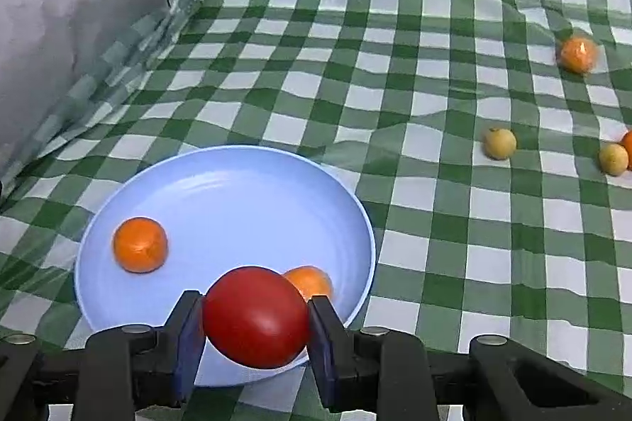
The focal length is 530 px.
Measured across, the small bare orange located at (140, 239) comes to 3.8 centimetres.
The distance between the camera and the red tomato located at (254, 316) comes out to 12.6 centimetres.
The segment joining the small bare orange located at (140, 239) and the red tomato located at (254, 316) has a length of 23.4 centimetres.
